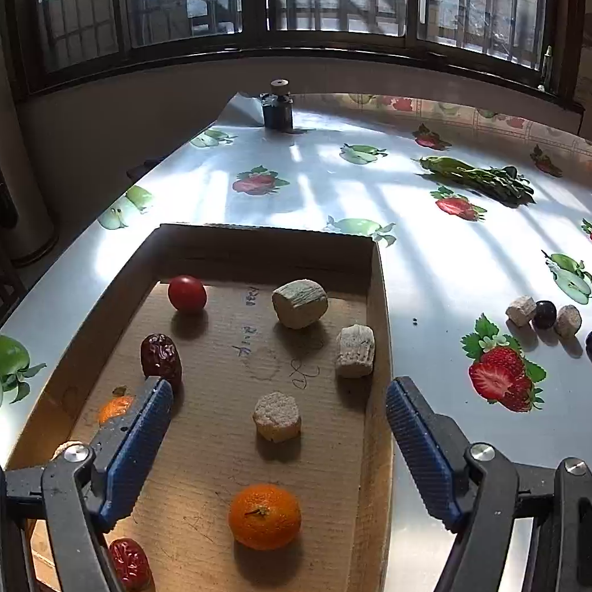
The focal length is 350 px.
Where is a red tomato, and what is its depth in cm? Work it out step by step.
Location: (187, 295)
Opposite edges: (167, 293), (206, 293)
Span in the image = 206 − 167 = 39 px
Actual span ≈ 3.1 cm
Depth = focal length × actual span / span in the image = 350 × 3.1 / 39 = 27.8 cm
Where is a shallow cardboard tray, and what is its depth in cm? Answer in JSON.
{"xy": [339, 459], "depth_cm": 18.9}
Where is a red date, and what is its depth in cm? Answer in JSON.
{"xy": [159, 351], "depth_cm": 22.0}
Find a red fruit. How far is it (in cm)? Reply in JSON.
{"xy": [491, 382], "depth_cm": 22.2}
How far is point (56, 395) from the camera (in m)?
0.192
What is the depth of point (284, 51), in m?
1.090
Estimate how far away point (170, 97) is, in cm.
126.1
